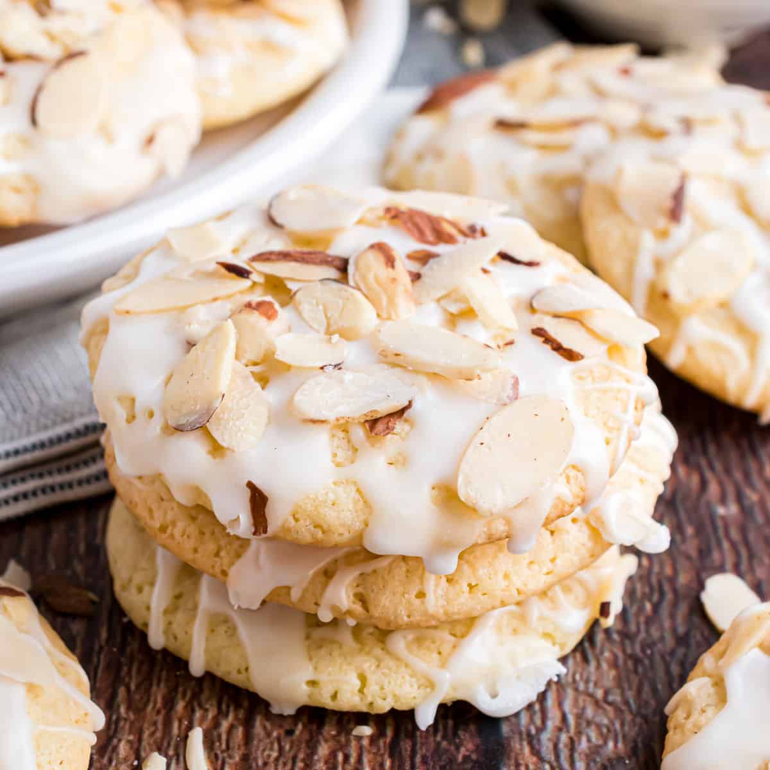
Question: Guess how far the toasted almond slice near [178, 294] is from the lens. Use centimeters. A rough figure will do. Spell it out.
Answer: Twenty centimetres.

Question: What length does the cookie with white icing near [368, 374] have? Use centimeters. A rough figure will do. Spell it out.
Answer: Seven centimetres.

Question: What is the distance between the cookie with white icing near [368, 374] and the toasted almond slice near [178, 294], measured point to point? Use centimeters. A rough figure will do. Spell it out.
Answer: Three centimetres.

Question: Checking: how far is the cookie with white icing near [368, 374] from my camera right now? Use centimeters. A rough figure will do. Spell it out.
Answer: Nineteen centimetres.

